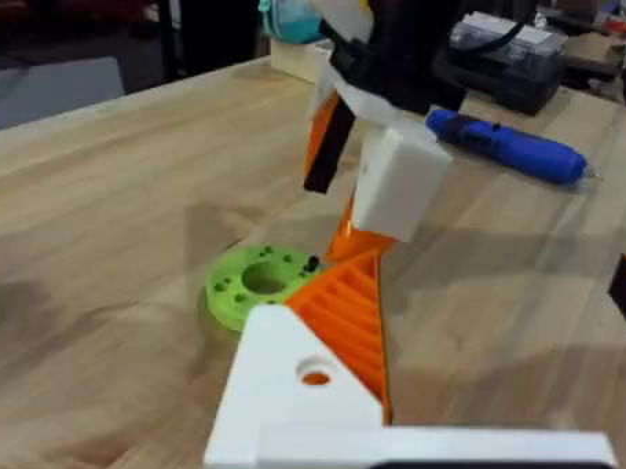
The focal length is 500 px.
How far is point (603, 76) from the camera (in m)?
1.308
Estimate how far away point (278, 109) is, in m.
0.681
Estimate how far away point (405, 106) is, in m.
0.265
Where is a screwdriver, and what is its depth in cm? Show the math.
Location: (544, 158)
Edges: (426, 120), (587, 173)
Span in pixels = √((587 - 426)² + (173 - 120)²) = 169 px
Real span ≈ 21.0 cm
Distance from the camera = focal length × real span / span in pixels = 500 × 21.0 / 169 = 62.1 cm
